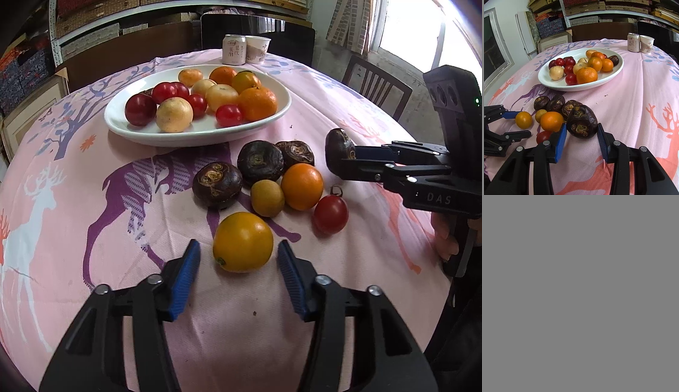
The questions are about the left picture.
The 3D distance between the white plate near 272,119 and the cherry tomato near 330,213 comes to 0.104 metres.
The 3D distance between the spot at 160,55 and the yellow-orange citrus near 242,241 comes to 1.238 metres.
The white plate near 272,119 is at a depth of 0.168 metres.
